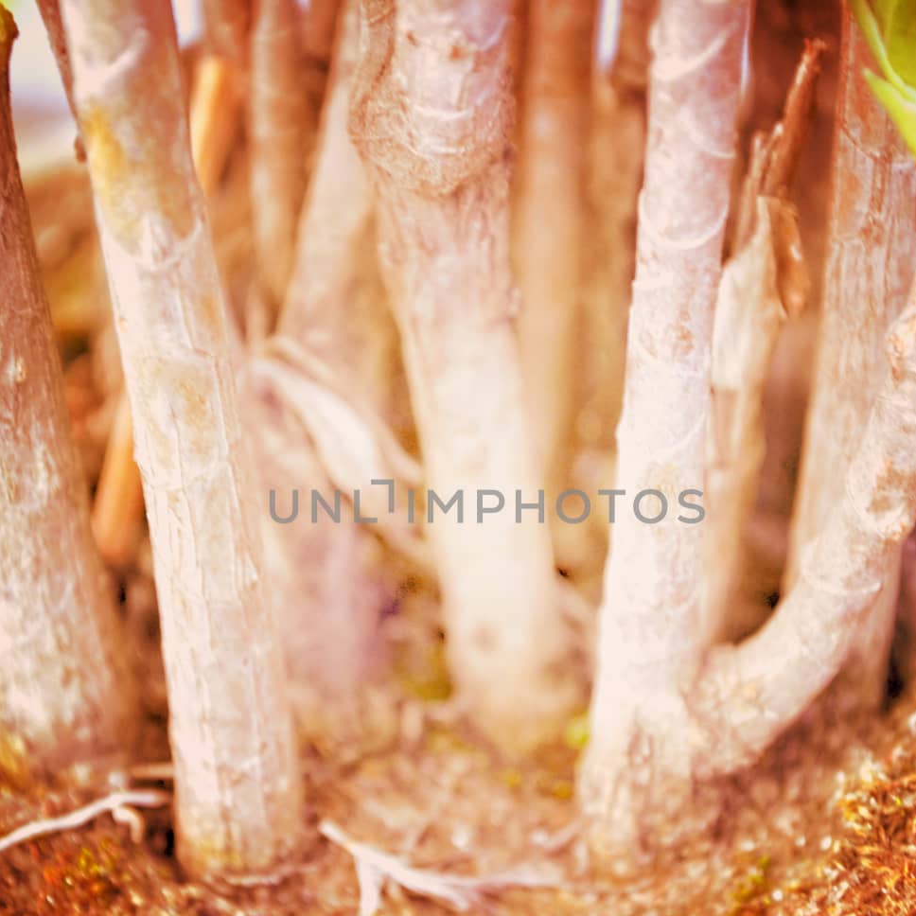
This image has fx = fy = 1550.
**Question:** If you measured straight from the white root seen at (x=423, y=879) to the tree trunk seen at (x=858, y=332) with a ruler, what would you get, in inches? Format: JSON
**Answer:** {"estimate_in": 7.0}

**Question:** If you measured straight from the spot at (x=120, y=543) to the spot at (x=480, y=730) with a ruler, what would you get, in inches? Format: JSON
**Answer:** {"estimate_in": 4.7}

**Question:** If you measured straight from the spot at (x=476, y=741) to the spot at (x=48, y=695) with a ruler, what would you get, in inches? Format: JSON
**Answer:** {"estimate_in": 5.0}

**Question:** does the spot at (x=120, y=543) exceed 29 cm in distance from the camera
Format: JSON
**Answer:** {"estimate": true}

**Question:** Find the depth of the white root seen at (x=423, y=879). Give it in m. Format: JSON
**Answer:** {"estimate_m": 0.403}

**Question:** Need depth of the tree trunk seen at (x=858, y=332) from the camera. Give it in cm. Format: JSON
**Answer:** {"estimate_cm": 36.1}

